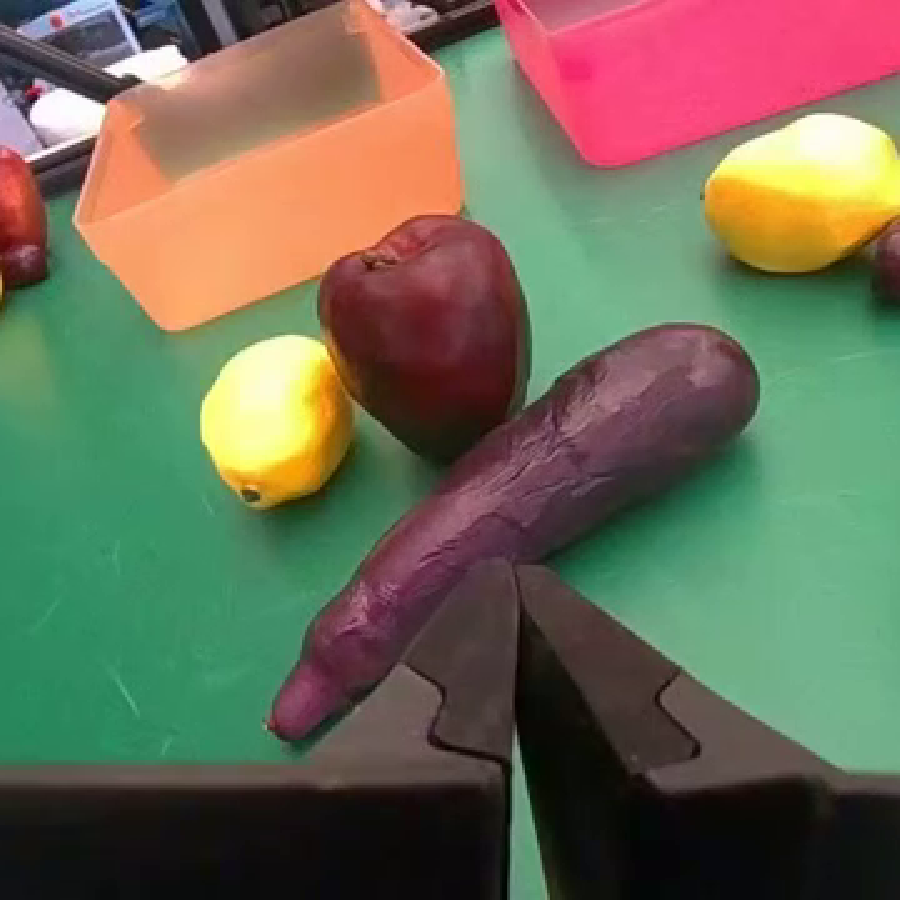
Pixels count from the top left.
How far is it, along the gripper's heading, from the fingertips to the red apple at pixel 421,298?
approximately 13.5 centimeters
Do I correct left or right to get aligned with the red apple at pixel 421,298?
left
